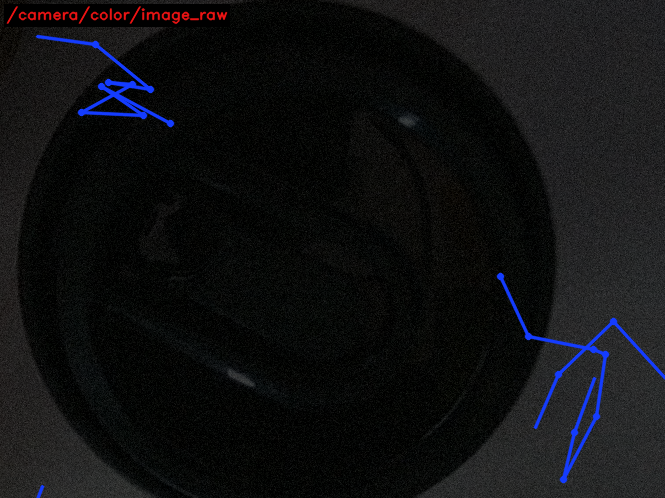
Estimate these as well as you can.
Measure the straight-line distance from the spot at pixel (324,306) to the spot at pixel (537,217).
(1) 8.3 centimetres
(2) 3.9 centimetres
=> (2)
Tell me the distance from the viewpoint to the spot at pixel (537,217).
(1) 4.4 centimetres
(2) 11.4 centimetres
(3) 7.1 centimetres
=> (2)
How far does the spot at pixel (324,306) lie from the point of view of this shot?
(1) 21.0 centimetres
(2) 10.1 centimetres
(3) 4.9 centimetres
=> (2)
